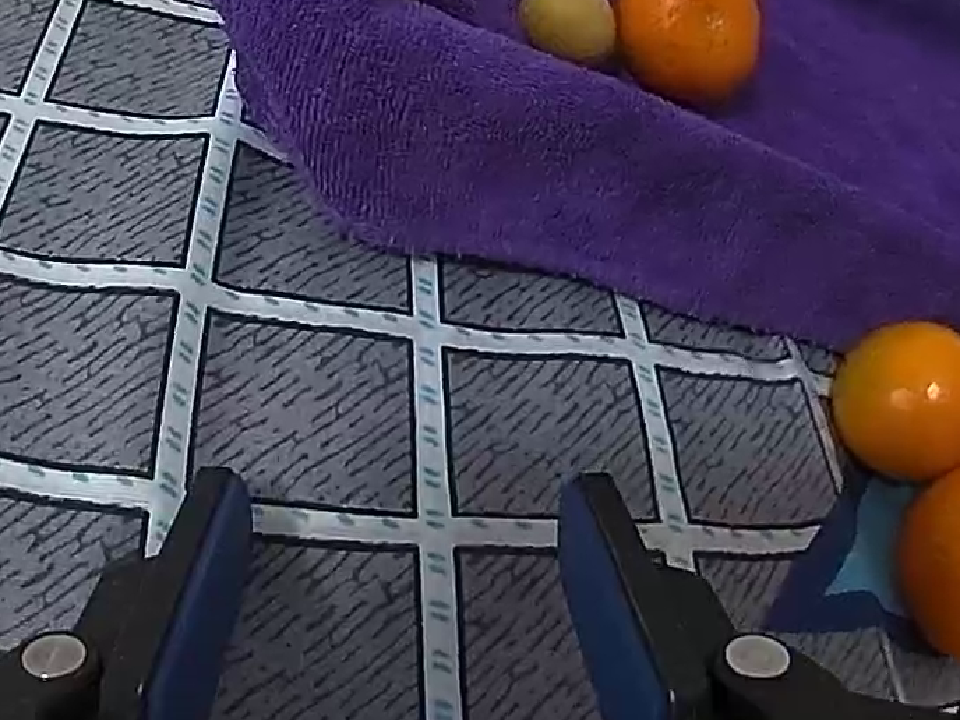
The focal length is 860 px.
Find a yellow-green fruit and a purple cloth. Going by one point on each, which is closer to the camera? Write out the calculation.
Yellow-green fruit: at (561, 14), depth ≈ 20.3 cm
Purple cloth: at (445, 122), depth ≈ 14.9 cm
Comparison: 14.9 < 20.3
Closer to the camera: purple cloth
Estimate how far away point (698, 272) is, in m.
0.165
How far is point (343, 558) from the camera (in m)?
0.123
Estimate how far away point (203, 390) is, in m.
0.134
